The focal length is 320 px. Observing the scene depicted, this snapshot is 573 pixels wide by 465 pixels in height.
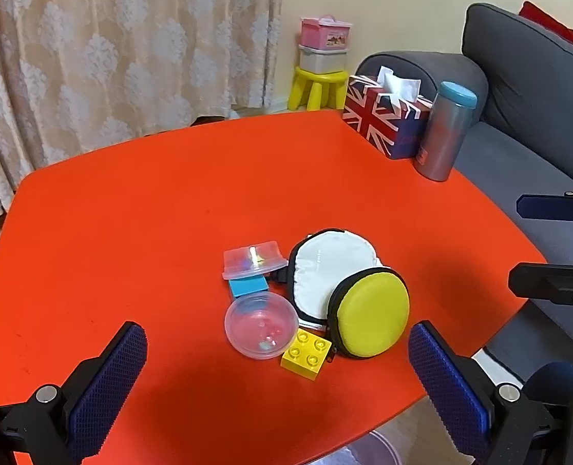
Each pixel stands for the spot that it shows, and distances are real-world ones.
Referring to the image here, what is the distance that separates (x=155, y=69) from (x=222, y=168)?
0.863 m

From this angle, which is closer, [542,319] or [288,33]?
[542,319]

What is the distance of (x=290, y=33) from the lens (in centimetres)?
134.5

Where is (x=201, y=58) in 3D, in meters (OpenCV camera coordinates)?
(-0.343, -0.715, 1.114)

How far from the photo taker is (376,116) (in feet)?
1.667

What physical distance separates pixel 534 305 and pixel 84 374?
2.772 ft

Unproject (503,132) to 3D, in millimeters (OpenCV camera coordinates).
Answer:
(751, -349, 860)

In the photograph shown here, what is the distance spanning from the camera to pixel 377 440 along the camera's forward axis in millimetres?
425

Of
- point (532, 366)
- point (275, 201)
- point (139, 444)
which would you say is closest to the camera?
point (139, 444)

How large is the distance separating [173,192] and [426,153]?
38.8cm

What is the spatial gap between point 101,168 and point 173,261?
0.243 meters

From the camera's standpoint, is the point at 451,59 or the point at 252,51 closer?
the point at 451,59

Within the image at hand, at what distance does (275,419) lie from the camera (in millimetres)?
213

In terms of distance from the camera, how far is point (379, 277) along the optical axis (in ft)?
0.796

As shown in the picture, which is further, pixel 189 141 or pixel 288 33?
pixel 288 33

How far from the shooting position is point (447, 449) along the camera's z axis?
1.816 ft

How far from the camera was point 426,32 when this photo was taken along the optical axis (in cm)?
117.7

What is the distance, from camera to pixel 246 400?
0.730 ft

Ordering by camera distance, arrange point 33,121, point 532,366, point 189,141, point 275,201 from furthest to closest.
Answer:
1. point 33,121
2. point 532,366
3. point 189,141
4. point 275,201

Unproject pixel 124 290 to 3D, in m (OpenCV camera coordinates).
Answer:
(-0.162, 0.058, 0.283)

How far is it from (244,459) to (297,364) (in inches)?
3.43

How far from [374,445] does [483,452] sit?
50.7 cm

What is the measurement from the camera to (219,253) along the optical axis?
33.2 centimetres
